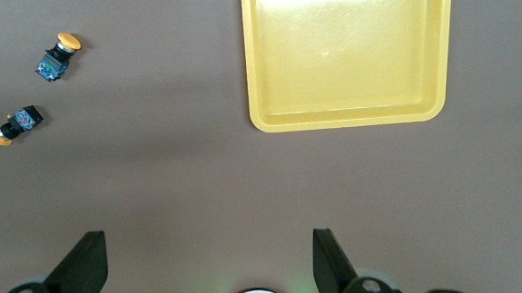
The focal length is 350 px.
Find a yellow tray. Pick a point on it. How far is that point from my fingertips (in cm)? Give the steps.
Where the fingertips would meet: at (210, 236), depth ≈ 16.4 cm
Yellow tray: at (345, 41), depth ≈ 59.9 cm
Ahead = object depth - fingertip depth = 59.9 - 16.4 = 43.5 cm
Right of the fingertips ≈ 20.2 cm
Down from the fingertips ≈ -17.5 cm
Distance = √(ahead² + right² + down²) = √(43.5² + 20.2² + (-17.5)²) = 51.1 cm
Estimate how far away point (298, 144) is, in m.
0.642
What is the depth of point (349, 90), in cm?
61.8
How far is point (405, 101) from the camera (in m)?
0.622
